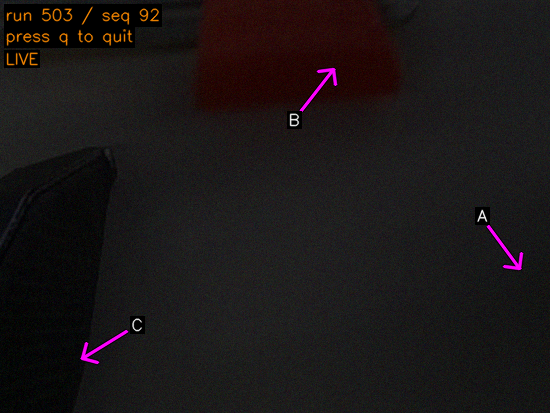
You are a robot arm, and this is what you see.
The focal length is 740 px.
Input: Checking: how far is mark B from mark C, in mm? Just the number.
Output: 50
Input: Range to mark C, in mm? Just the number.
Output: 86
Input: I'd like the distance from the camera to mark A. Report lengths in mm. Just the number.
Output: 98
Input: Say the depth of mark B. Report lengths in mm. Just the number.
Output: 101
